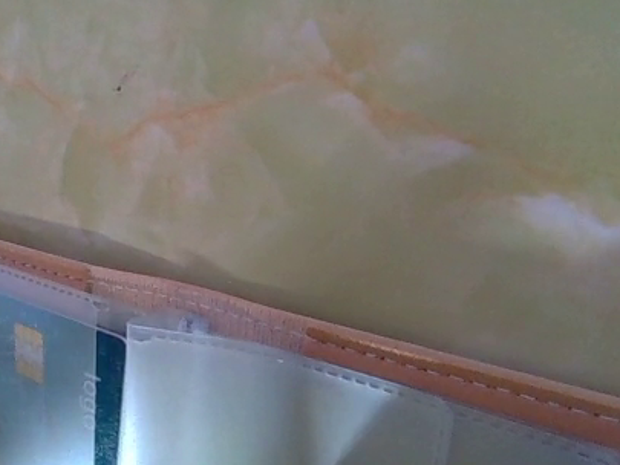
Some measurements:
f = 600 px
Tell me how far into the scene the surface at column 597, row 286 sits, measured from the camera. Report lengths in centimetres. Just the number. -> 7.7
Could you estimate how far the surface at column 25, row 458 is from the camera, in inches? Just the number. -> 4.7
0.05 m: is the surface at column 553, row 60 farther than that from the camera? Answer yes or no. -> yes
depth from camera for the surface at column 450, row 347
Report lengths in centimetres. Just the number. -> 8.5
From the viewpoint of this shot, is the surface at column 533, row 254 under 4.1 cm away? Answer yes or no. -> no
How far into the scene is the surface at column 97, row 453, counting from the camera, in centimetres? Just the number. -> 10.9
